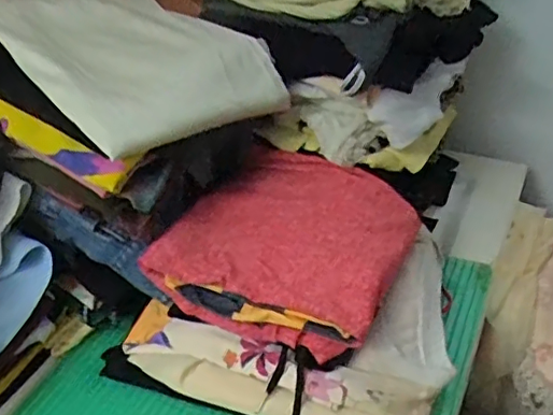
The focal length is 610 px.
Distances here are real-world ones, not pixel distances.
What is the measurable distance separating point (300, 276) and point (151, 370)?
182 millimetres

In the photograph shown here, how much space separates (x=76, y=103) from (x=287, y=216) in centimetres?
24.6

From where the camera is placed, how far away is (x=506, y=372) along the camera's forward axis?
27.44 inches

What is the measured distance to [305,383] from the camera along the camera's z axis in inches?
22.62

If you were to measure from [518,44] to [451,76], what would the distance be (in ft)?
0.430

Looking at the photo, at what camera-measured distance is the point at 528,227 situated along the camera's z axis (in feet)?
2.591

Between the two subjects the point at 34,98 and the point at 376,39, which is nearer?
the point at 34,98

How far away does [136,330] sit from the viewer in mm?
637

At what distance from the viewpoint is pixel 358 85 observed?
61.8cm

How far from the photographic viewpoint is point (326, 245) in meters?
0.619

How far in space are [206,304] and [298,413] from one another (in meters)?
0.138

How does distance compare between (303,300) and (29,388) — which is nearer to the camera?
(303,300)

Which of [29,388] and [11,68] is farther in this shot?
[29,388]

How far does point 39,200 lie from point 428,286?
0.417m

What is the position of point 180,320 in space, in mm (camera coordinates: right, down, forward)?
(-101, 119, 643)

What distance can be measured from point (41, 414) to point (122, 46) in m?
0.381

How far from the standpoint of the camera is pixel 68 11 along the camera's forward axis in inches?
24.75

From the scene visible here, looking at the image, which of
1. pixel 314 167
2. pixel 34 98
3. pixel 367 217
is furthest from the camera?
pixel 314 167

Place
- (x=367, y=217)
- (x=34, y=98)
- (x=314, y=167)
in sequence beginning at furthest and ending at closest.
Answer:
(x=314, y=167)
(x=367, y=217)
(x=34, y=98)

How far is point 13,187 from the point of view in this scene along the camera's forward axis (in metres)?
0.610

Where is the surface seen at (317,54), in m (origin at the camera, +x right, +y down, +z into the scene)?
(0.046, -0.172, 0.677)

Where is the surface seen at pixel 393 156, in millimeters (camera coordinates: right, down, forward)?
(136, -59, 704)

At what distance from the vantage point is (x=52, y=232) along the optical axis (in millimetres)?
643
